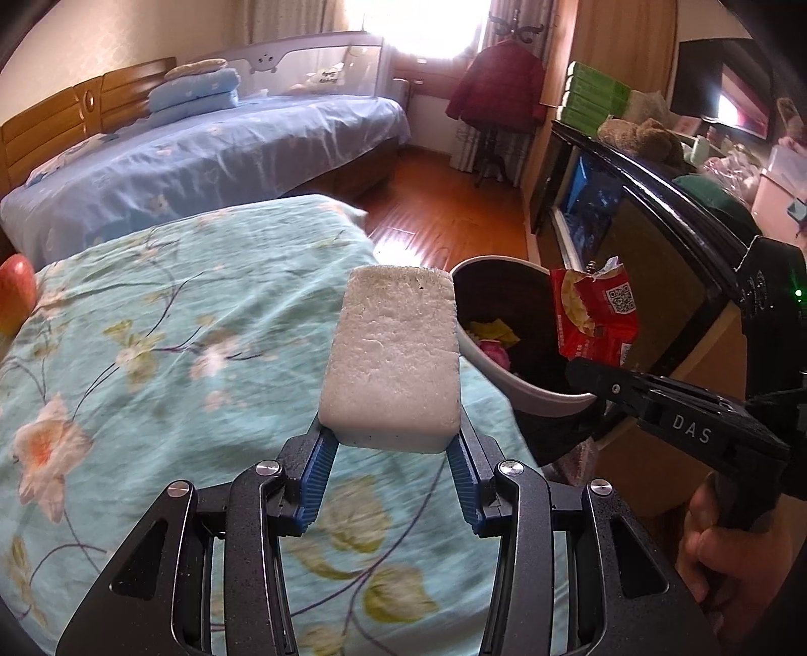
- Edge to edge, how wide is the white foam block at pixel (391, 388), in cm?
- 4.6 cm
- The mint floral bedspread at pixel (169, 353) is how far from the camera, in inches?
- 7.1 in
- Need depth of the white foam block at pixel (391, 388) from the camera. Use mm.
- 101 mm
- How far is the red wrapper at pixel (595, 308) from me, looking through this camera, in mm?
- 148 mm
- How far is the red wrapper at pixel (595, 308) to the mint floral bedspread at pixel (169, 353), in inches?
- 10.8 in
